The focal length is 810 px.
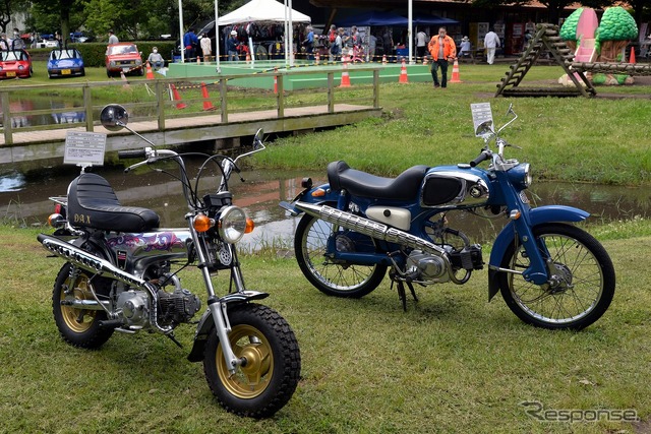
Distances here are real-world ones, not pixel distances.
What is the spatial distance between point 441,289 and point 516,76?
15.8 metres

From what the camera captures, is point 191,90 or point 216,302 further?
point 191,90

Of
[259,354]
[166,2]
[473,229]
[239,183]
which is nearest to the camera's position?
[259,354]

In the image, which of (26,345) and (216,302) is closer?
(216,302)

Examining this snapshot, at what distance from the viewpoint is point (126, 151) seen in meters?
4.73

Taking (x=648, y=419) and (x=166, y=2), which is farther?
(x=166, y=2)

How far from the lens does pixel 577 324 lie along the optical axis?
5395mm

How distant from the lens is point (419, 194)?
5758 millimetres

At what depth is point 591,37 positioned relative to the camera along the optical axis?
2336 centimetres

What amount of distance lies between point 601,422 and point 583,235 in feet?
4.92

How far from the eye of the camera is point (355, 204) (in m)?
6.12

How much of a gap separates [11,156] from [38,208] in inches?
78.6

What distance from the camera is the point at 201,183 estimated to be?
1470cm

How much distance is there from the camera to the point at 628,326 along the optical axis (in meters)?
5.45

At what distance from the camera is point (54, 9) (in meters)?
52.3

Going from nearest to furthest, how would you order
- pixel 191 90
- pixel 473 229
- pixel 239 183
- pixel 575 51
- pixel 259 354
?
pixel 259 354, pixel 473 229, pixel 239 183, pixel 191 90, pixel 575 51

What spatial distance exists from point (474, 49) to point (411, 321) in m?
38.6

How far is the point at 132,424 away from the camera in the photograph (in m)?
4.21

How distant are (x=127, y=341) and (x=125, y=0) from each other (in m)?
46.9

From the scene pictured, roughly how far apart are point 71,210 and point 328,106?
47.6ft

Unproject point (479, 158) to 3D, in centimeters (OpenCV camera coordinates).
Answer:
(107, -41, 563)

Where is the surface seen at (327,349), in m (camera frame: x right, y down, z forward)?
(0.01, 0.85, 5.20)

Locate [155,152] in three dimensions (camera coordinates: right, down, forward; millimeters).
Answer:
(-950, -357, 4527)
